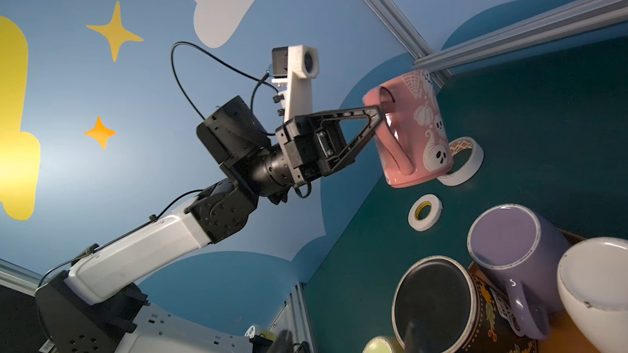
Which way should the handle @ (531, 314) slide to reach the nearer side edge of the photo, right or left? Right
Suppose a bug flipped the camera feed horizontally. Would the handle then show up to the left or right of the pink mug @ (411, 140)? Left
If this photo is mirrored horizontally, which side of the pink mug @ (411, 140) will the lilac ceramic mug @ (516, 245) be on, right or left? Left
